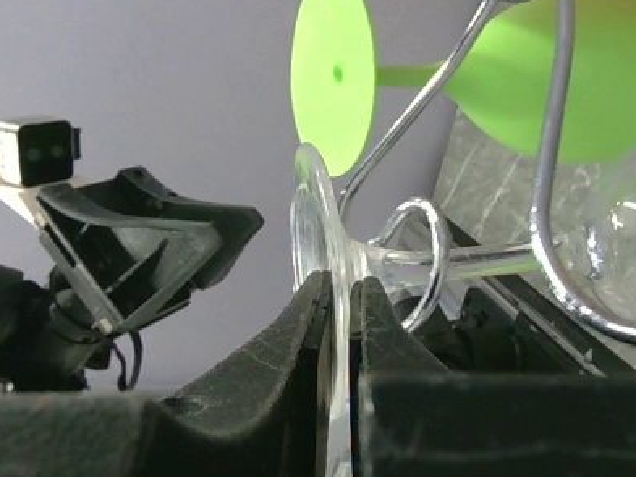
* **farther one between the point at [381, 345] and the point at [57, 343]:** the point at [57, 343]
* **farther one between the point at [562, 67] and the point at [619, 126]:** the point at [619, 126]
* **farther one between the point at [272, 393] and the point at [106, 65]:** the point at [106, 65]
